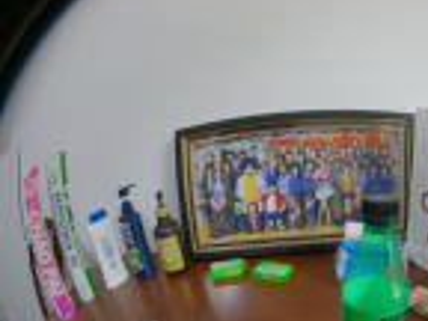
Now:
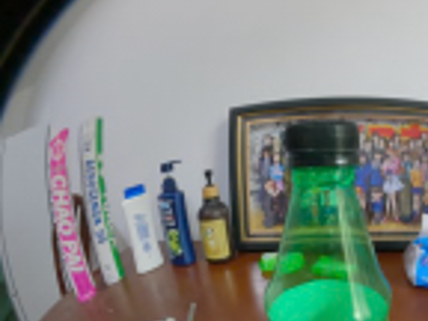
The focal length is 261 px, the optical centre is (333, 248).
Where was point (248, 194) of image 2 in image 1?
[195, 209]
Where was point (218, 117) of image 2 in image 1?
[164, 139]
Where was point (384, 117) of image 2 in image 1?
[316, 128]
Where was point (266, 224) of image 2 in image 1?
[213, 235]
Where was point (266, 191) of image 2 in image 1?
[211, 206]
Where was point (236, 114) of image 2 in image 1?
[180, 135]
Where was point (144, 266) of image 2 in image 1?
[112, 282]
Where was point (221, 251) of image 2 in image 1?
[176, 263]
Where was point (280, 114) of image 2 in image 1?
[220, 132]
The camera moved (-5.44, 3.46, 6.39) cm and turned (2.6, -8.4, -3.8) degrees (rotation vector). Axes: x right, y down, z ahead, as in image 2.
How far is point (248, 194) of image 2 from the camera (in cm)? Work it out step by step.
In image 1: (195, 209)
Lens distortion: too large to triangulate
Depth ≈ 58.1 cm
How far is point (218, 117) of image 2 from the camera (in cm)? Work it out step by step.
In image 1: (164, 139)
Lens distortion: too large to triangulate
Depth ≈ 57.7 cm
